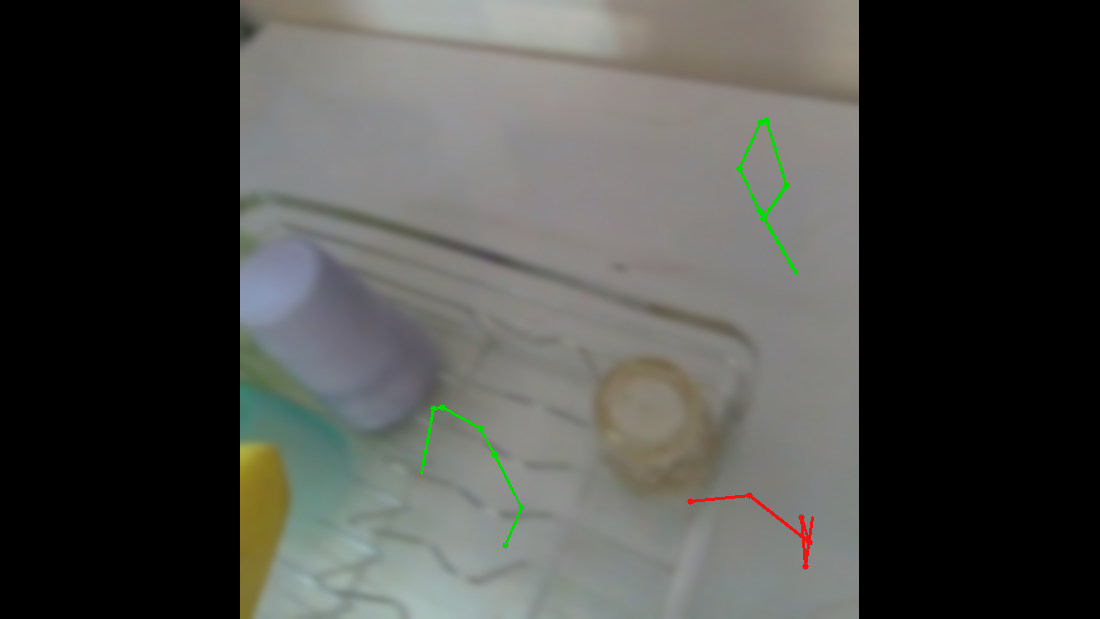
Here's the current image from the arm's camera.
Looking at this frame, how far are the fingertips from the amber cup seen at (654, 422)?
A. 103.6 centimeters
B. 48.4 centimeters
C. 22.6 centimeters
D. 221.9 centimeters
C. 22.6 centimeters
